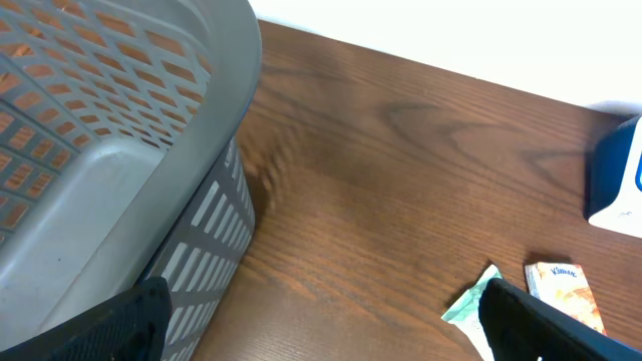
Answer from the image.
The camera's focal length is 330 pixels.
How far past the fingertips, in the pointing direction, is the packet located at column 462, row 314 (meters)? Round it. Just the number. 0.18
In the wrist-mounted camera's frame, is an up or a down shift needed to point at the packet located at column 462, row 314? down
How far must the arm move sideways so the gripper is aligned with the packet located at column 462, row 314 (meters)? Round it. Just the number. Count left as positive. -0.15
